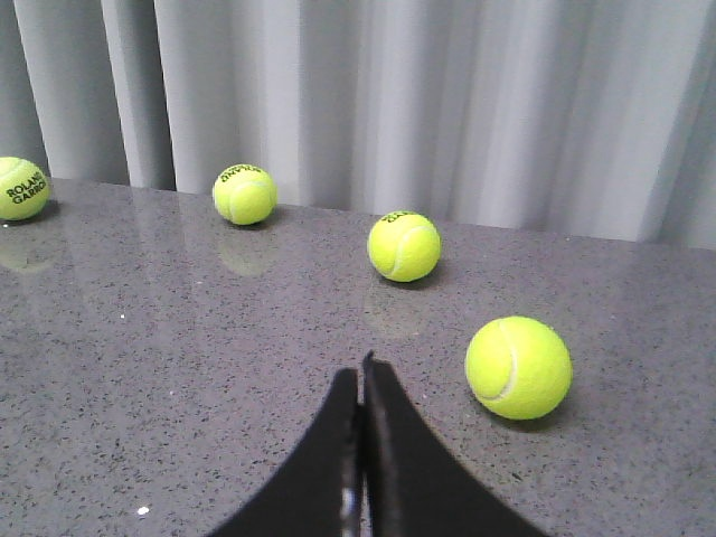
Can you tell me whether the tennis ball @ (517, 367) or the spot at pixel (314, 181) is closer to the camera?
The tennis ball @ (517, 367)
